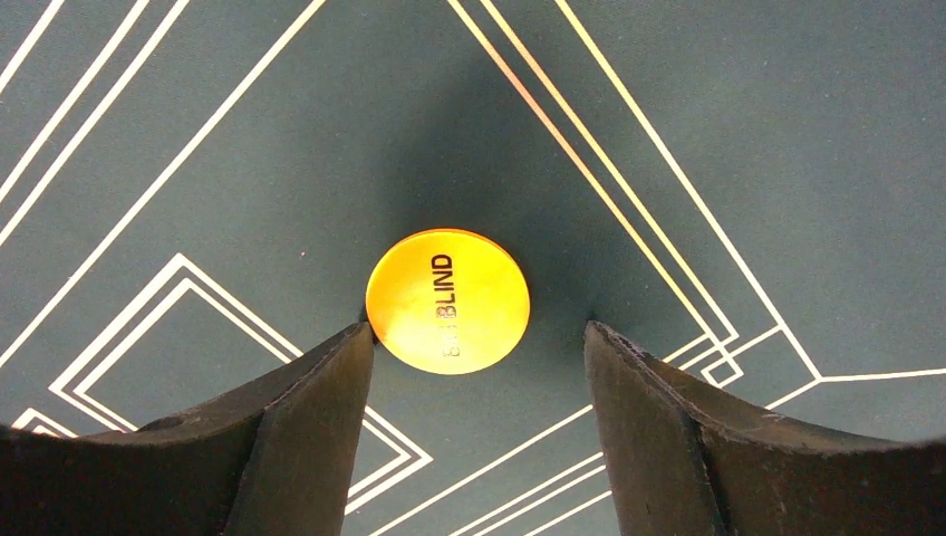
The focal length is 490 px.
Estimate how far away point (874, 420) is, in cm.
16.5
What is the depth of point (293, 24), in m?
0.113
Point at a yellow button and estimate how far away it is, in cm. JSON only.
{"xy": [447, 293], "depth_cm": 13.9}
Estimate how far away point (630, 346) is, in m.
0.120
